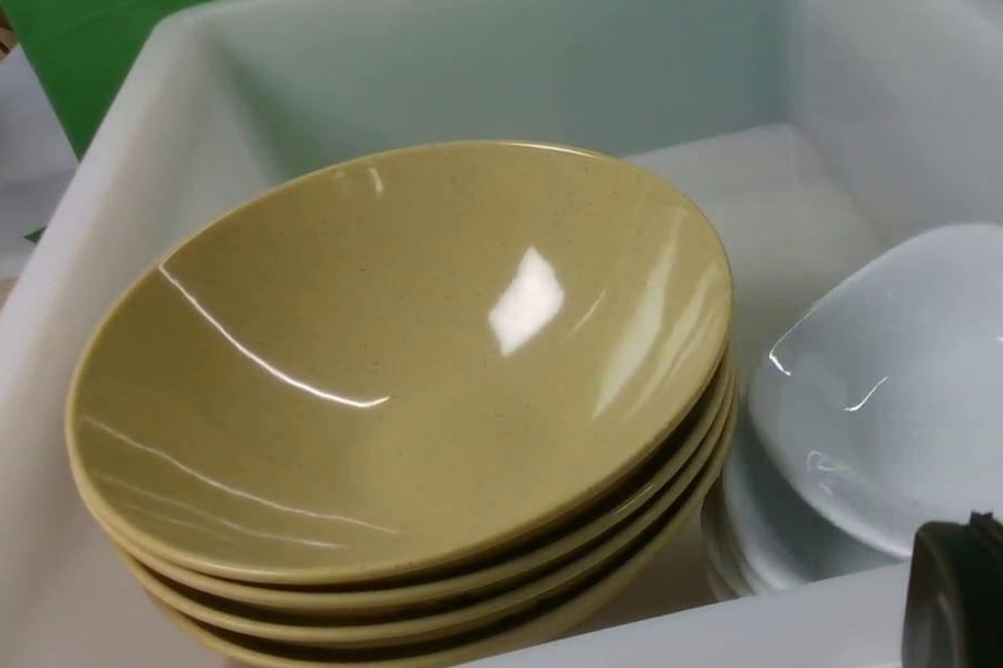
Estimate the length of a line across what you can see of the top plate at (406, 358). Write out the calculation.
Actual size ≈ 21.1 cm
Opposite edges: (72, 460), (728, 269)
Apparent size = sqrt((728 - 72)^2 + (460 - 269)^2) = 683 px
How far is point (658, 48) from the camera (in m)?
0.61
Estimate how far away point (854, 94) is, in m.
0.54
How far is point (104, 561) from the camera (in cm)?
33.1
